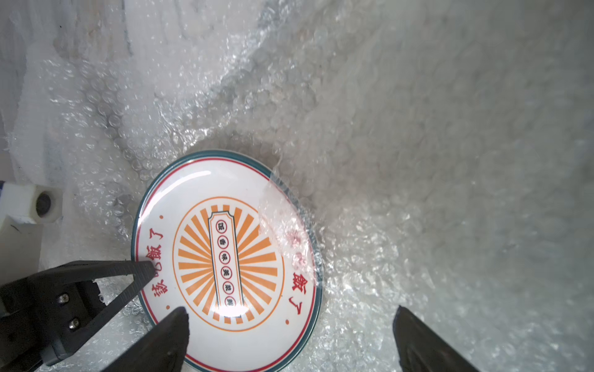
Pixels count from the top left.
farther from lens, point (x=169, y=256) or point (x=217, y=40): point (x=169, y=256)
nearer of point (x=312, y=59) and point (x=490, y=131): point (x=490, y=131)
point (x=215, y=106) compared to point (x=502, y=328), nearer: point (x=502, y=328)
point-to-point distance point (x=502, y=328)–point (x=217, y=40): 263 mm
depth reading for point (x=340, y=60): 135 mm
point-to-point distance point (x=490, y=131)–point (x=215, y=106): 190 mm
